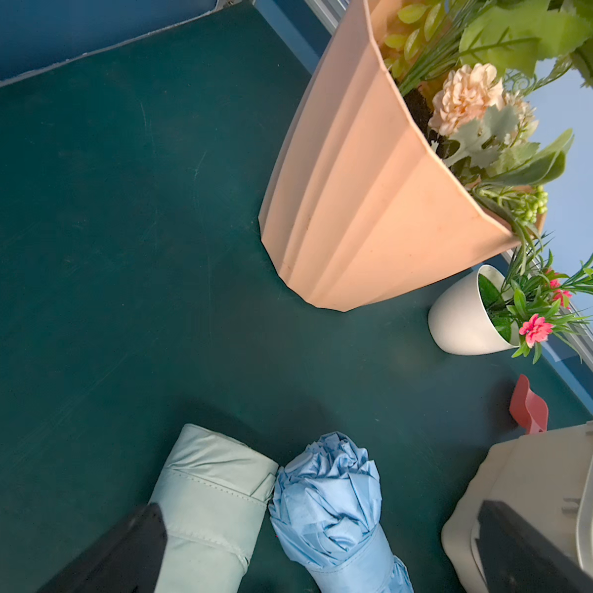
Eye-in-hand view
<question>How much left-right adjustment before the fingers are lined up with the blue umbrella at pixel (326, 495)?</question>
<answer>For the blue umbrella at pixel (326, 495): 0.4 cm to the right.</answer>
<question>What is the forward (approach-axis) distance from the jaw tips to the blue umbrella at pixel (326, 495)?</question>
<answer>7.8 cm along the approach axis.</answer>
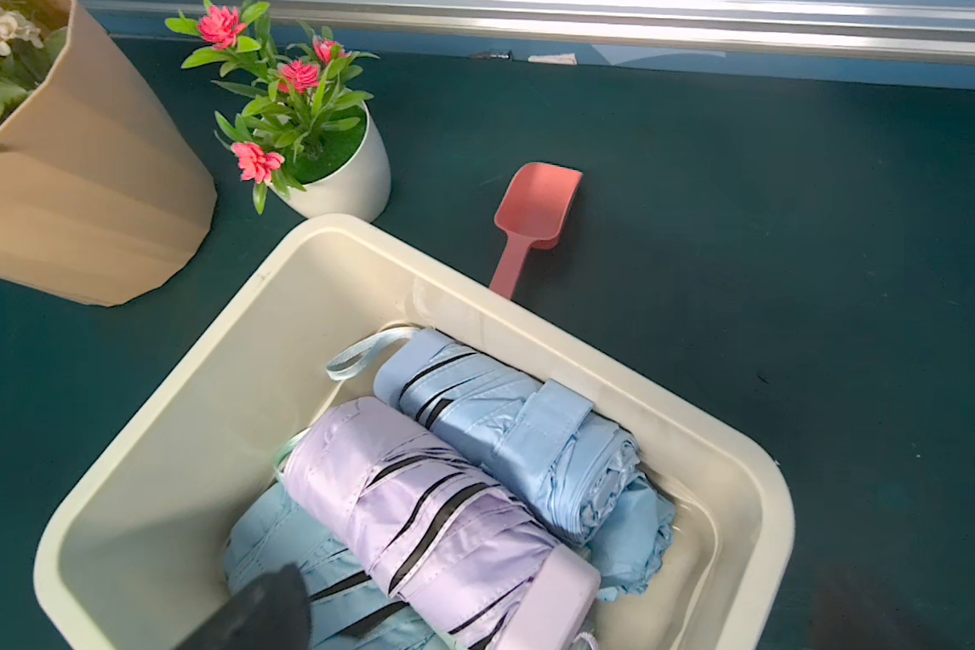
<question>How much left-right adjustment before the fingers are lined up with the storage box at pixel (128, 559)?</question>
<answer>For the storage box at pixel (128, 559): 22.3 cm to the left.</answer>
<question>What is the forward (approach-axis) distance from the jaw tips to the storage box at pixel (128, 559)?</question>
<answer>14.2 cm along the approach axis.</answer>
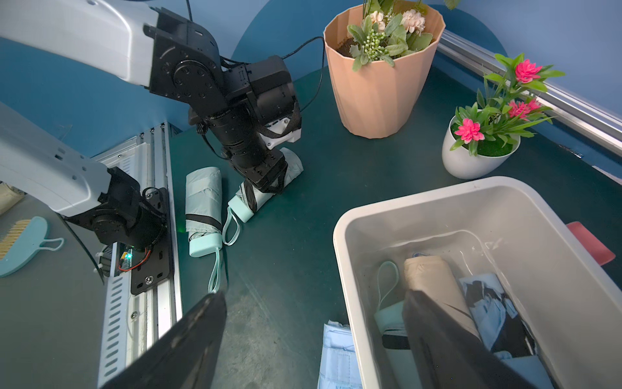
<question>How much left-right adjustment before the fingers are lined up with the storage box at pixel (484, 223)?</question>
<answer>For the storage box at pixel (484, 223): 22.2 cm to the right.</answer>
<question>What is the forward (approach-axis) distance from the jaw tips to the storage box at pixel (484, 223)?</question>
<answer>17.4 cm along the approach axis.</answer>
